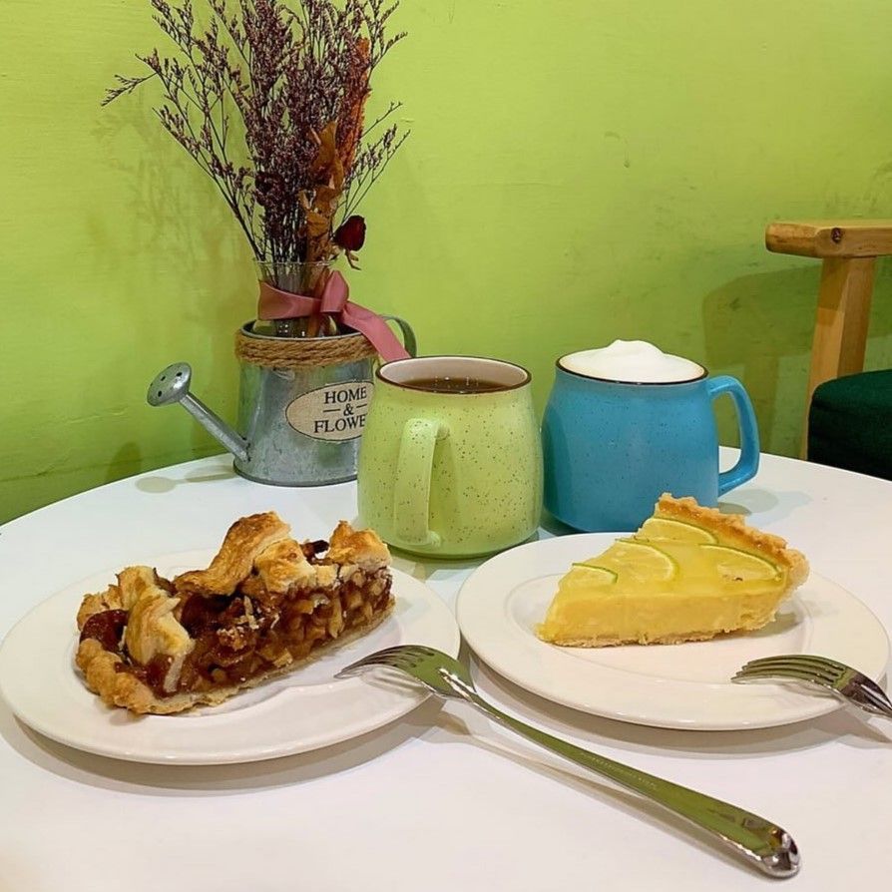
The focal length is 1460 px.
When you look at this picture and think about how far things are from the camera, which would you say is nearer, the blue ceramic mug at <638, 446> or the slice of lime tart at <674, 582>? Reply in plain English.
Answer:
The slice of lime tart is in front.
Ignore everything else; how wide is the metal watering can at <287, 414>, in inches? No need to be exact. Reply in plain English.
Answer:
Maybe 3 inches.
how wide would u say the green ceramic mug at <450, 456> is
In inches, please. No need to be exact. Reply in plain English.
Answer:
Maybe 4 inches.
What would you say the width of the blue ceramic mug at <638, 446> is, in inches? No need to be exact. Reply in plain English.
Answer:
roughly 3 inches
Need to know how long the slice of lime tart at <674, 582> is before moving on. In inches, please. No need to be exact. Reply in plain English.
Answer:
I make the slice of lime tart at <674, 582> about 4 inches.
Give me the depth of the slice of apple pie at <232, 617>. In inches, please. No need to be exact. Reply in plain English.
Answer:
I'd say 23 inches.
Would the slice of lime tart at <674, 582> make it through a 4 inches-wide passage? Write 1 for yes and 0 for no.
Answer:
1
